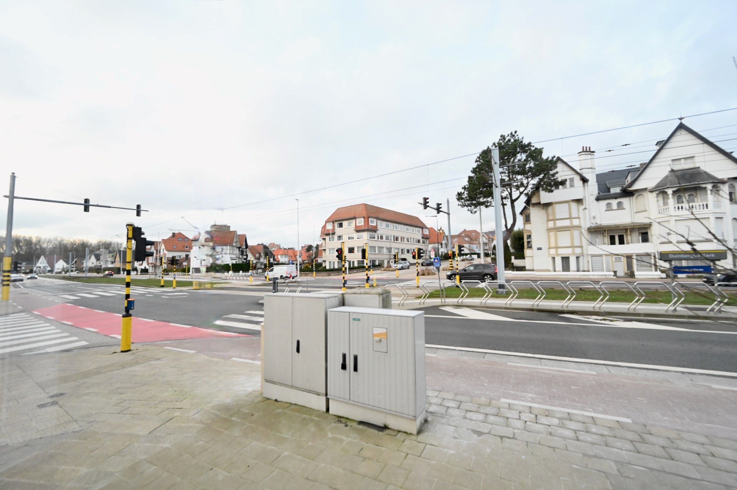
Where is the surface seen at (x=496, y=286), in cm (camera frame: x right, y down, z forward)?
(851, 275, 2017)

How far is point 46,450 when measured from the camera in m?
3.31

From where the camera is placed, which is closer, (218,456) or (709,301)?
(218,456)

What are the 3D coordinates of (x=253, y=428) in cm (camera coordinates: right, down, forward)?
(-137, 219, 362)

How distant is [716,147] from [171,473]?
4049 centimetres

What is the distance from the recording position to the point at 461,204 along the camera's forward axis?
124ft

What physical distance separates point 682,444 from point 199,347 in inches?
360

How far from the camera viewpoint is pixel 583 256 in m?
31.3

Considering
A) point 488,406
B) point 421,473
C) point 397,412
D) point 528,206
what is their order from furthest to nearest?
1. point 528,206
2. point 488,406
3. point 397,412
4. point 421,473

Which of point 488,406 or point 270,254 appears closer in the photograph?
point 488,406

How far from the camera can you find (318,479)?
2756 millimetres

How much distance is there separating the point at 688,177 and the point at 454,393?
28887 millimetres

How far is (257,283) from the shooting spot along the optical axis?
2920cm

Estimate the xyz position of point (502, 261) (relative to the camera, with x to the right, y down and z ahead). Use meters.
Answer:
(7.15, 0.90, 16.22)

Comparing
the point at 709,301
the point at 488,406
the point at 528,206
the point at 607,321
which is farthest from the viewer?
the point at 528,206

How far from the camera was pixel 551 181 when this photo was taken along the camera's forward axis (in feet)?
107

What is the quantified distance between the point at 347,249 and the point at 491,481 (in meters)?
58.2

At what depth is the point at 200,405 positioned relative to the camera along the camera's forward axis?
427 centimetres

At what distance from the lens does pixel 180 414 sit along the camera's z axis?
4.01 m

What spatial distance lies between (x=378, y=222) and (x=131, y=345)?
55.4 meters

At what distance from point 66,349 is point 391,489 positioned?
9901mm

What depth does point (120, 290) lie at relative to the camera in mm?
25906

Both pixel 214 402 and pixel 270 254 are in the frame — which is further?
pixel 270 254
